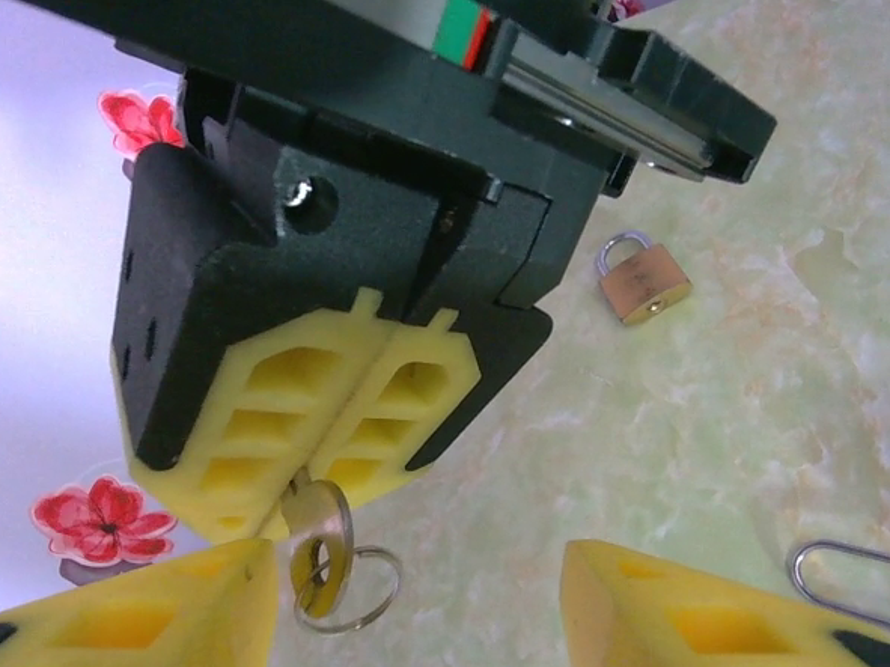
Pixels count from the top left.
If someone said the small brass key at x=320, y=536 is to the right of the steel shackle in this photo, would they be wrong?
yes
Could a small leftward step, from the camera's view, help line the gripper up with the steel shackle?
no
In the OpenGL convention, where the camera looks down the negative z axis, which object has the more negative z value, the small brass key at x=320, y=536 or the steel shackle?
the steel shackle
